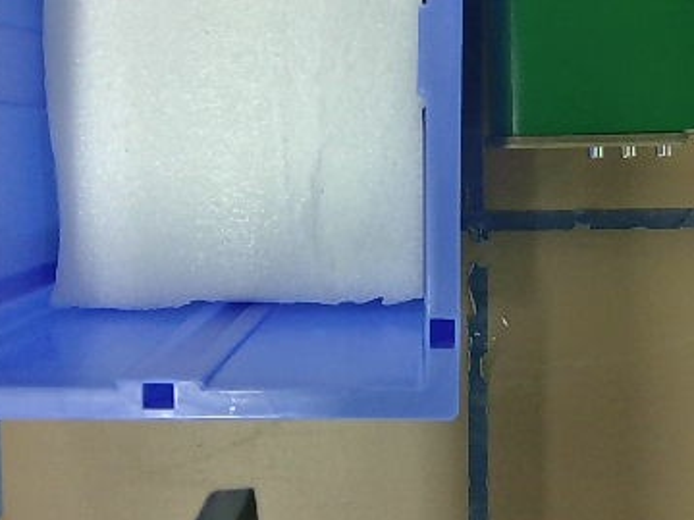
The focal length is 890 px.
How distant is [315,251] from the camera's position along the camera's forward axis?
1.347 feet

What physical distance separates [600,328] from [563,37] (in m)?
0.16

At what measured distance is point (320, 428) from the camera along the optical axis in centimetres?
45.5

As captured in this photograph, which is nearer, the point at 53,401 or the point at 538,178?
the point at 53,401

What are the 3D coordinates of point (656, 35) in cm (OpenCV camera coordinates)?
(12.5, -9.1, 34.5)

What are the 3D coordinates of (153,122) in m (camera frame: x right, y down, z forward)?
(-0.086, -0.062, 0.408)

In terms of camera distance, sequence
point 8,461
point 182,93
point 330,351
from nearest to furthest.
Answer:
point 330,351 → point 182,93 → point 8,461

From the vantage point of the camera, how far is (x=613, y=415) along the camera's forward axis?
441 millimetres

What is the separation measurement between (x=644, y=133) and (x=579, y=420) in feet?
0.53

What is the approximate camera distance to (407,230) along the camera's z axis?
406 mm

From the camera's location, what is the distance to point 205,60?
1.323ft

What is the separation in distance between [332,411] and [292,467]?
15.8cm

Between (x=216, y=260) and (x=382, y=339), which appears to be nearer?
(x=382, y=339)

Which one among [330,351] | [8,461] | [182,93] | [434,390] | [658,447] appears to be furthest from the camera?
[8,461]

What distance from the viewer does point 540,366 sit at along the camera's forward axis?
1.446 feet

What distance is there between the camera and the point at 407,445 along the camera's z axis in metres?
0.45

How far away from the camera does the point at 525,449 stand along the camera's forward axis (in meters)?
0.45

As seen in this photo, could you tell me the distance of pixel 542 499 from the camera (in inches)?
17.72

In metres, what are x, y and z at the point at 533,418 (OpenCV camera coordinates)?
(0.092, 0.079, 0.445)

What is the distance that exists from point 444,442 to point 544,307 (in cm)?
8.4

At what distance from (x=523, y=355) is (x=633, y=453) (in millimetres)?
75

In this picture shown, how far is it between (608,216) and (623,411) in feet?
0.32

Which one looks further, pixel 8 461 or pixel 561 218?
pixel 8 461
